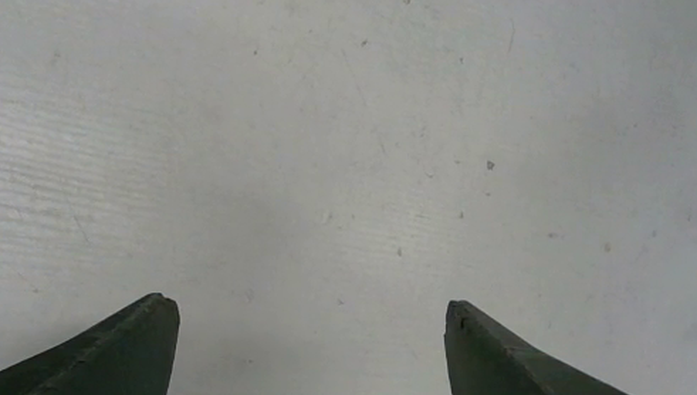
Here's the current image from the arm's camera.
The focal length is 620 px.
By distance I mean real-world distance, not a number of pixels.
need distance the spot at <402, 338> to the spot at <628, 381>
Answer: 157mm
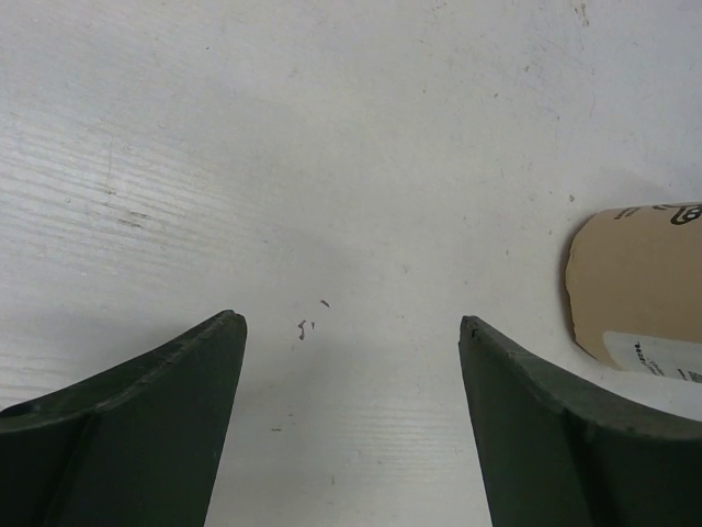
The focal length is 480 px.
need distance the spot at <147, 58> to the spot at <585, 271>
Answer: 254mm
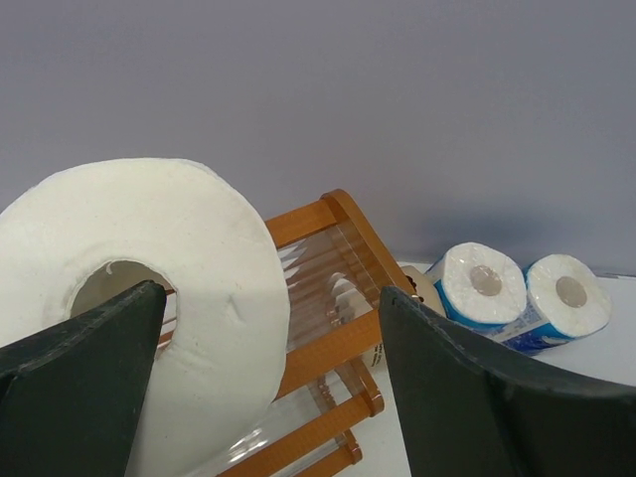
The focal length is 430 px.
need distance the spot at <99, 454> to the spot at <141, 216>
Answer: 69mm
